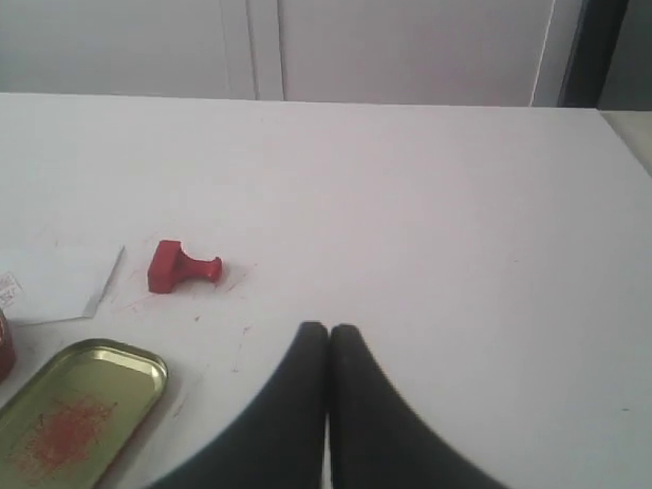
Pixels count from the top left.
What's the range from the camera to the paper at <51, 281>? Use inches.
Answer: It's roughly 17.4 inches from the lens.
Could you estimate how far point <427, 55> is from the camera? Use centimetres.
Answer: The depth is 78.4 centimetres.
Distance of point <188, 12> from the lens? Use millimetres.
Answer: Approximately 793 millimetres.
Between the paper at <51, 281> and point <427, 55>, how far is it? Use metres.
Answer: I get 0.605 metres.
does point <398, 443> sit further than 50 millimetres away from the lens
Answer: yes
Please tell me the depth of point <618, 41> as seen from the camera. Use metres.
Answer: It's about 0.720 metres away.
